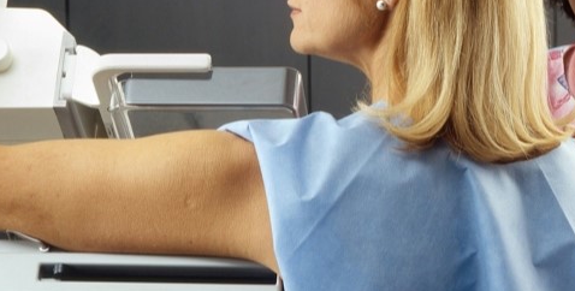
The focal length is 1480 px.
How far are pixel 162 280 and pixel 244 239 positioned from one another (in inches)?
3.7

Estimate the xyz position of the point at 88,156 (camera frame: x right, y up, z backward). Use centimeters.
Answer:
(-16, -1, -121)

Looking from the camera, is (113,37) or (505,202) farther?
(113,37)

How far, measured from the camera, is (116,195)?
1206 millimetres

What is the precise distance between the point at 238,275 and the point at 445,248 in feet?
0.67

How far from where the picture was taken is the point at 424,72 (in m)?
1.20

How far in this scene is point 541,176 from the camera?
121 centimetres

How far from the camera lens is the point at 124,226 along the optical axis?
1.22 m

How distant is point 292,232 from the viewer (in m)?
1.18

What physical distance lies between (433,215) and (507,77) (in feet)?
0.44

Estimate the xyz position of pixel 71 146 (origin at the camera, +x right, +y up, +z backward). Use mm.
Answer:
(-178, 0, -1229)

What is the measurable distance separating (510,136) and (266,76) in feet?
1.26

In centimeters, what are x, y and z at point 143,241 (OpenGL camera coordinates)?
(-12, -8, -123)

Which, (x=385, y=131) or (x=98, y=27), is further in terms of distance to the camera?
(x=98, y=27)

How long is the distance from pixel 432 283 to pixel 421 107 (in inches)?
5.5

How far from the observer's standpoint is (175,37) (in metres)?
3.24

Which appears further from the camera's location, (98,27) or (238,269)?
(98,27)

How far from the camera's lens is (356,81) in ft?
10.8

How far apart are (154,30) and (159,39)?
0.8 inches

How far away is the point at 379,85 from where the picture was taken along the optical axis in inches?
50.2

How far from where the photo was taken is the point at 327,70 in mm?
3272
